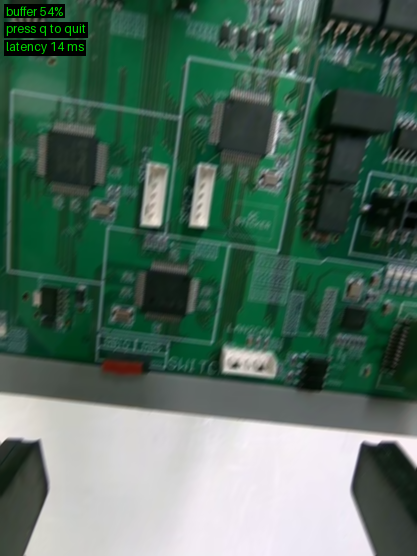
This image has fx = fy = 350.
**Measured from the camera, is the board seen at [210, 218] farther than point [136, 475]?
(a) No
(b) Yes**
(a) No

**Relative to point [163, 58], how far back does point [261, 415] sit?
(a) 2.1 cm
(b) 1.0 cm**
(a) 2.1 cm

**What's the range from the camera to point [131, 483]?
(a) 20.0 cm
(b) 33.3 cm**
(a) 20.0 cm

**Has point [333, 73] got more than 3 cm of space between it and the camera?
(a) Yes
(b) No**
(a) Yes

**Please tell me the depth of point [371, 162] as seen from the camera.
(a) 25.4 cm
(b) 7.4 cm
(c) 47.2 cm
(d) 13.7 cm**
(b) 7.4 cm

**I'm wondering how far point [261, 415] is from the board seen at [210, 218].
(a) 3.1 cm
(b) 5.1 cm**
(b) 5.1 cm

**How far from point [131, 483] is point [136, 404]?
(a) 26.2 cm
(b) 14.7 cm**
(b) 14.7 cm

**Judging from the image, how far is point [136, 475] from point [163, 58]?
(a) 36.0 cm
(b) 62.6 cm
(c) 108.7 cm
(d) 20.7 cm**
(d) 20.7 cm

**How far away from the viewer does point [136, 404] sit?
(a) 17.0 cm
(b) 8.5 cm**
(b) 8.5 cm

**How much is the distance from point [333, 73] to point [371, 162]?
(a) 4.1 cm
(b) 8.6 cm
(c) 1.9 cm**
(c) 1.9 cm

